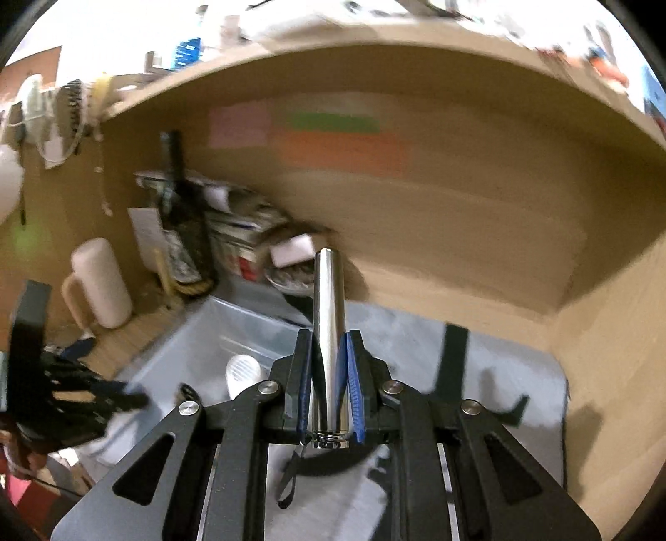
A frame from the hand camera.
How distant is point x=416, y=79 from the silver metal cylinder near x=329, y=300? In cm, please. Format: JSON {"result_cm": 22.7}
Camera-to-point x=432, y=202 range? In cm, please. Format: JSON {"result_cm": 34.6}
camera distance: point x=483, y=326 less than the silver metal cylinder near x=329, y=300? Format: JSON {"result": false}
Compared with point x=513, y=137, is point x=416, y=79 closer to the camera? Format: JSON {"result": true}
Estimate how far from the lens point x=259, y=89 is. In cm, please. Format: JSON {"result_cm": 27.9}
Distance of point x=175, y=141 from the lens? In cm, please. Format: JSON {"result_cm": 26.5}
